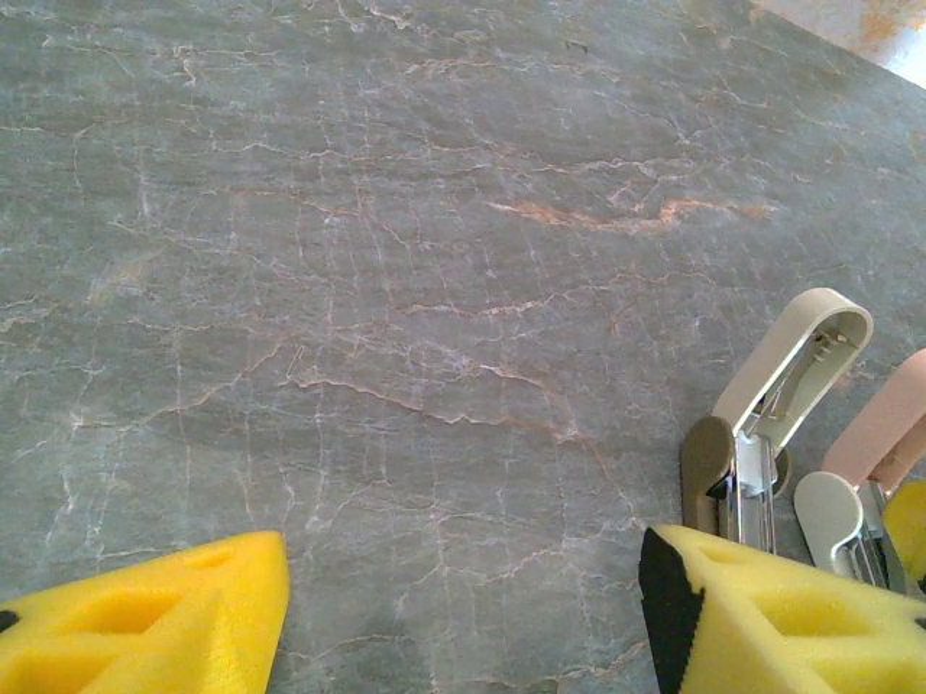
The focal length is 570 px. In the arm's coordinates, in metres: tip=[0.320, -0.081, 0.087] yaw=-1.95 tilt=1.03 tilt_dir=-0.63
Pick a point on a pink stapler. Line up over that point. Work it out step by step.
Pink stapler: pixel (886, 435)
Where the gripper would land: (362, 605)
Gap right in the image ≈ 0.169 m
Gap up in the image ≈ 0.056 m
Image right, in the arm's axes = (cos(yaw), sin(yaw)) = (cos(-1.95), sin(-1.95)) = (-0.370, -0.929)
Image up, in the arm's axes = (-sin(yaw), cos(yaw)) = (0.929, -0.370)
Move = gap right × image right + gap up × image up = 0.169 × (-0.370, -0.929) + 0.056 × (0.929, -0.370) = (-0.011, -0.178) m
New position = tip + move = (0.320, -0.081) + (-0.011, -0.178) = (0.309, -0.259) m
Length of the move = √((-0.011)² + (-0.178)²) = 0.178 m
Lined up already (within 0.02 m)? 0.178 ≥ 0.02, so no
